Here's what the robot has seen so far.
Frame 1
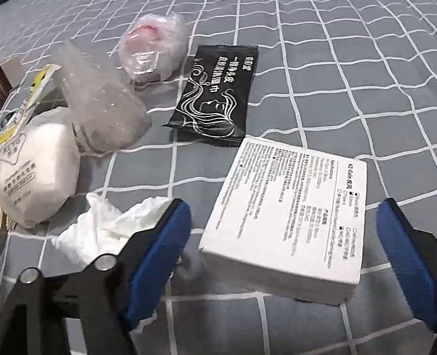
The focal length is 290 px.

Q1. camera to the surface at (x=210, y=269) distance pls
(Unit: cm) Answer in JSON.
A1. {"answer_cm": 13.9}

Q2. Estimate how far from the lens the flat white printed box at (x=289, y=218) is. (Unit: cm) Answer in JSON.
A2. {"answer_cm": 12.7}

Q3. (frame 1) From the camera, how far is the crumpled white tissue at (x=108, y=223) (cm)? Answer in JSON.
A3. {"answer_cm": 15.4}

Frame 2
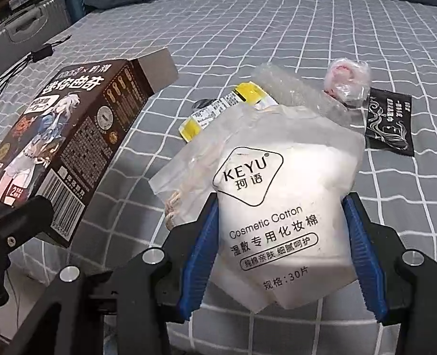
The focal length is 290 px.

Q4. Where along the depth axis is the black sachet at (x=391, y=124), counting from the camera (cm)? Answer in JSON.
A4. {"answer_cm": 29.7}

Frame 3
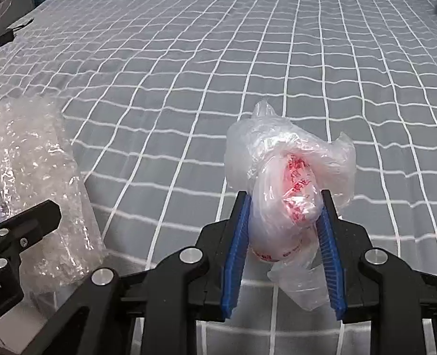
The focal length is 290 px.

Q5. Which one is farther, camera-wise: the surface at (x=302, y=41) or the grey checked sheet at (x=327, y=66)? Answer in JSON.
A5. {"answer": "surface at (x=302, y=41)"}

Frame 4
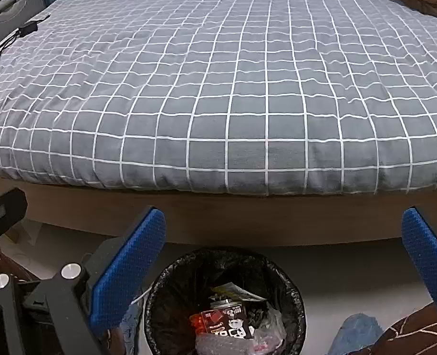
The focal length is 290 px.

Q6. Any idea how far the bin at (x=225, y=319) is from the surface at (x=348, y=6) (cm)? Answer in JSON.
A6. {"answer_cm": 83.2}

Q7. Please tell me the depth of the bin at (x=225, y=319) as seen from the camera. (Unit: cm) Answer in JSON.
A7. {"answer_cm": 59.3}

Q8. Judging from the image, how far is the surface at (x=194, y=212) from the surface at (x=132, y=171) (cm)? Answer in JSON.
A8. {"answer_cm": 12.6}

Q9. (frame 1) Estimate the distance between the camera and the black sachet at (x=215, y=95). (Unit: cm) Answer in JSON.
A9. {"answer_cm": 23.0}

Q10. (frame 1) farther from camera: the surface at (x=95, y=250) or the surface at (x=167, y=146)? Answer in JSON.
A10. {"answer": "surface at (x=167, y=146)"}

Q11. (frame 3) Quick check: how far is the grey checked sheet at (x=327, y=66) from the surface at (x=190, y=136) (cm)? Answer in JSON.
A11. {"answer_cm": 21.6}

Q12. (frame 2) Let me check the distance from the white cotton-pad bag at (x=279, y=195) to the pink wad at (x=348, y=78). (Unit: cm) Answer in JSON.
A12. {"answer_cm": 26.5}

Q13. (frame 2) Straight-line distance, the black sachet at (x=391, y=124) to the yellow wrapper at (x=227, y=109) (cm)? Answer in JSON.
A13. {"answer_cm": 24.8}

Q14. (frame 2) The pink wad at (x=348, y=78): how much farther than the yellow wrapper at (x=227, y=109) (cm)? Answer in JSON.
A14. {"answer_cm": 15.6}

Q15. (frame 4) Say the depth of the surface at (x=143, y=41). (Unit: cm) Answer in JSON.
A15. {"answer_cm": 55.8}

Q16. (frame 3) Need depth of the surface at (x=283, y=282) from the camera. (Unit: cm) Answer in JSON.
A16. {"answer_cm": 13.2}

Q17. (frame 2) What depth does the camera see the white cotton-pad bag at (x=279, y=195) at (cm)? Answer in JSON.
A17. {"answer_cm": 10.7}

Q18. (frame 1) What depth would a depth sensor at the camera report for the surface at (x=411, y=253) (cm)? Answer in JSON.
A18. {"answer_cm": 7.4}

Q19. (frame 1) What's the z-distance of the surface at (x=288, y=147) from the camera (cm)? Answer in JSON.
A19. {"answer_cm": 15.2}

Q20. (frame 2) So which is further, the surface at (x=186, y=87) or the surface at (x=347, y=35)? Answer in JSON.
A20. {"answer": "surface at (x=347, y=35)"}

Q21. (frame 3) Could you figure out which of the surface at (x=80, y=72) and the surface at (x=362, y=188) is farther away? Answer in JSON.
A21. {"answer": "surface at (x=80, y=72)"}

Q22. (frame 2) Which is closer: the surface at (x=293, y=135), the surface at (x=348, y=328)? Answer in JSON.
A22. {"answer": "surface at (x=293, y=135)"}

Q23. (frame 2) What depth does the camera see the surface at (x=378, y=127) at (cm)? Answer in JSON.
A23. {"answer_cm": 29.8}

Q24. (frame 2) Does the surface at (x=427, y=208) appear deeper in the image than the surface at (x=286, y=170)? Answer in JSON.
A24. {"answer": true}

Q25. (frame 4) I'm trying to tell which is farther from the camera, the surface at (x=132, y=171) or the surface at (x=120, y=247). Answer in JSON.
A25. {"answer": "surface at (x=132, y=171)"}

